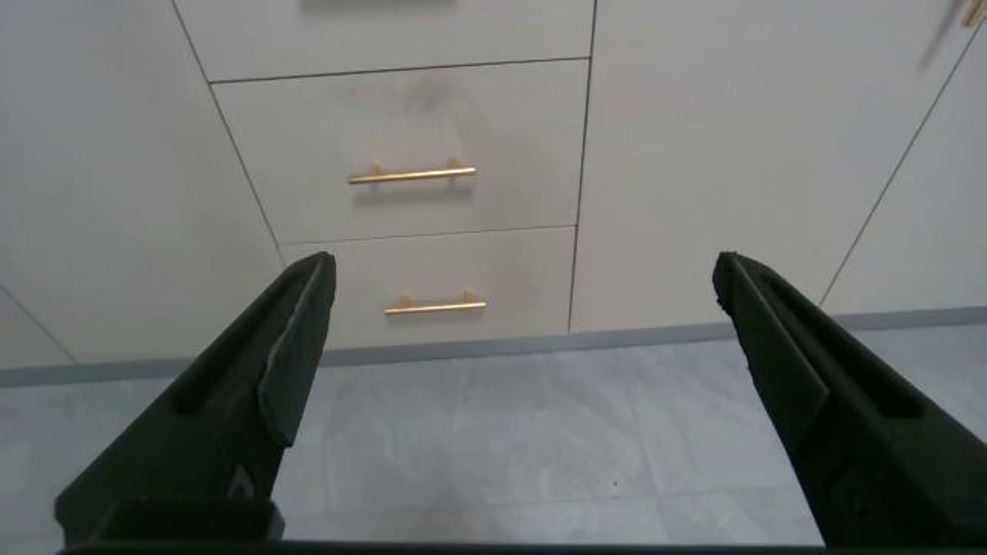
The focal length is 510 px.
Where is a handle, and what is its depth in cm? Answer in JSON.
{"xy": [372, 178], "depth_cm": 60.1}
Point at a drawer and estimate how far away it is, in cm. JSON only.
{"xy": [491, 116], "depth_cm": 56.9}
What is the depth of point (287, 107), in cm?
53.9
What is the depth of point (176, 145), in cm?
56.1
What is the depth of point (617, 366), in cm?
83.6
